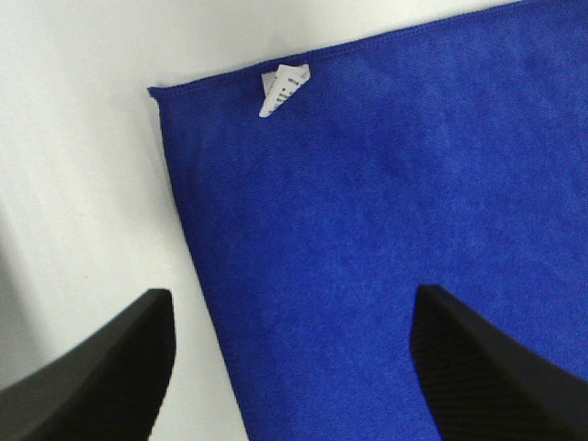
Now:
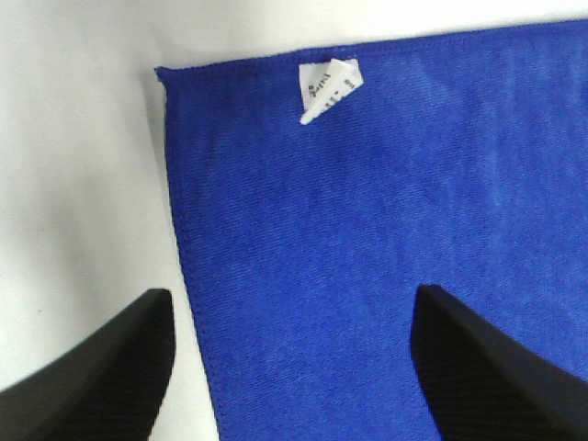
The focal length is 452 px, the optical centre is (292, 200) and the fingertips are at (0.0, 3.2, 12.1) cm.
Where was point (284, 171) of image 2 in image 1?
[259, 158]
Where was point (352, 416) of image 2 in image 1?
[346, 368]
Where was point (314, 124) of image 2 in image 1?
[279, 118]
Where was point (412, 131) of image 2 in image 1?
[364, 115]
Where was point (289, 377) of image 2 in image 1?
[284, 329]
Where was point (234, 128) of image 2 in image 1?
[215, 127]
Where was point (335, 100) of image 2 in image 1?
[285, 96]
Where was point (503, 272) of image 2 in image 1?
[473, 233]
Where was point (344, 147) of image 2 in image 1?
[305, 134]
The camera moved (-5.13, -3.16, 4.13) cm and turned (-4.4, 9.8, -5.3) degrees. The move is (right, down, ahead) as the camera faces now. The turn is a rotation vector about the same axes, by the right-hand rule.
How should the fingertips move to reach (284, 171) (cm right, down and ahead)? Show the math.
In image 1: (259, 158)
Lens distortion: small
Without the rotation = (259, 158) rotated by (4.4, -9.8, 5.3) degrees = (185, 114)
Disparity in x = 185 - 284 = -99 px
Pixels from centre = 185 - 292 = -107 px
Depth = (focal length · move right - pixels from centre · move ahead) / disparity = (452 · (-5.13) - (-107) · 4.13) / (-99) = (-2318.76 - (-441.91)) / (-99) = -1876.85 / (-99) = 19.0 cm
Right of the camera = (x - centre x) · depth / focal length = (284 - 292) · 19.0 / 452 = -0.3 cm
Down from the camera = (y - centre y) · depth / focal length = (171 - 200) · 19.0 / 452 = -1.2 cm
From the fingertips = (right, down, depth) - fingertips = (-0.3, -1.2, 19.0) - (0.0, 3.2, 12.1) = (-0.3, -4.4, 6.9) cm
Is that point where the fingertips would close? no
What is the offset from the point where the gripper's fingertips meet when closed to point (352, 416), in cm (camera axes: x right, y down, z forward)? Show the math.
In image 1: (346, 368)
Lens distortion: small
Without the rotation = (346, 368) rotated by (4.4, -9.8, 5.3) degrees = (254, 330)
Disparity in x = 254 - 352 = -98 px
Pixels from centre = 254 - 292 = -38 px
Depth = (focal length · move right - pixels from centre · move ahead) / disparity = (452 · (-5.13) - (-38) · 4.13) / (-98) = (-2318.76 - (-156.94)) / (-98) = -2161.82 / (-98) = 22.1 cm
Right of the camera = (x - centre x) · depth / focal length = (352 - 292) · 22.1 / 452 = 2.9 cm
Down from the camera = (y - centre y) · depth / focal length = (416 - 200) · 22.1 / 452 = 10.6 cm
From the fingertips = (right, down, depth) - fingertips = (2.9, 10.6, 22.1) - (0.0, 3.2, 12.1) = (2.9, 7.4, 10.0) cm
Is that point where the fingertips would close? no
